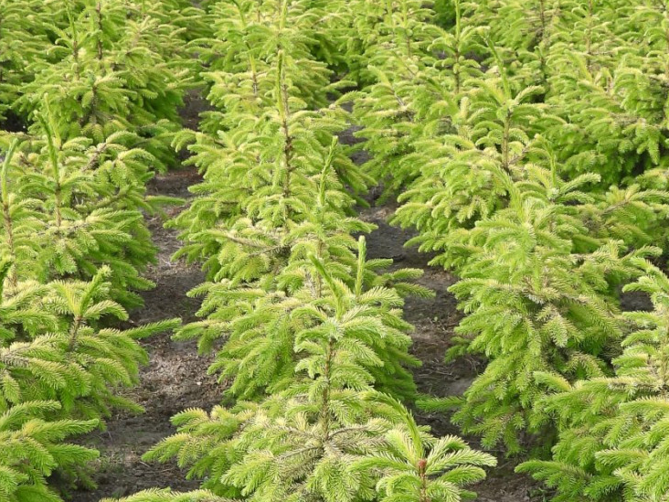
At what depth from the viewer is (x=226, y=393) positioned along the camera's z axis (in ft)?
17.3

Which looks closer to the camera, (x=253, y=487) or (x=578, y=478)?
(x=253, y=487)

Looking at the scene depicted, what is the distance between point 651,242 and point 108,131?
4.91 metres

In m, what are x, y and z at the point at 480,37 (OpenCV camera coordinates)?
(1.78, -2.60, 10.41)

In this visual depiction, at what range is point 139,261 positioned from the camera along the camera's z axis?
6.56 meters

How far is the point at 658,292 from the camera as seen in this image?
14.5 ft

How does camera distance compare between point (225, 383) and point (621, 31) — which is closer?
point (225, 383)

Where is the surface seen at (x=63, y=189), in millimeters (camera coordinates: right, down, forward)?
(-1931, -437, 5950)

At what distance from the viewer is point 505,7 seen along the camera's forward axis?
10047 millimetres

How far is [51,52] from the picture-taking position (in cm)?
893

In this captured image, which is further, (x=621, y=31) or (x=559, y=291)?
(x=621, y=31)

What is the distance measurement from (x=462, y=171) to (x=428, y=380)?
1.63 m

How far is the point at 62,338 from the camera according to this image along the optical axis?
14.7ft

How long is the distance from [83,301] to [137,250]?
1928mm

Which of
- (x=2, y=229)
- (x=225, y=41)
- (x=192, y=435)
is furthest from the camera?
(x=225, y=41)

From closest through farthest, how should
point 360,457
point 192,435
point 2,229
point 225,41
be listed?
1. point 360,457
2. point 192,435
3. point 2,229
4. point 225,41

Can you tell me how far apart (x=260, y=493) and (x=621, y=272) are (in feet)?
9.36

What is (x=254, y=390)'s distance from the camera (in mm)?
5251

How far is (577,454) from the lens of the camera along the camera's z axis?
15.4ft

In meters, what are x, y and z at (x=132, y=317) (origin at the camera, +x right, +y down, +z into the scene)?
(-1.72, 0.57, 7.16)

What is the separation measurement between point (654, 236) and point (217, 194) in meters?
3.51

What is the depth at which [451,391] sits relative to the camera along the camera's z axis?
251 inches

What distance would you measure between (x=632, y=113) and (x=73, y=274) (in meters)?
4.88
